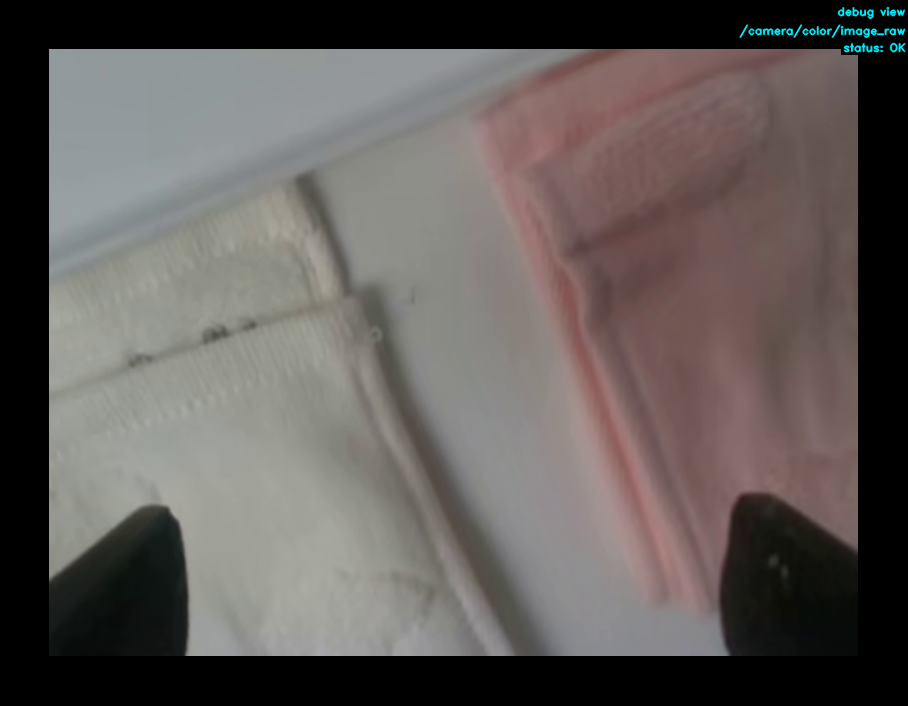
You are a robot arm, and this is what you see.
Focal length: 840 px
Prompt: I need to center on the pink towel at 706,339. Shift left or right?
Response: Right

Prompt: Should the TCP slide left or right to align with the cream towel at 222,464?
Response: Left

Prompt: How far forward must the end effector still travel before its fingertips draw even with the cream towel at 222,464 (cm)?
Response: 5.0 cm

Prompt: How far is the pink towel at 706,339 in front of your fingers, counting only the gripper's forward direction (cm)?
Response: 6.3 cm

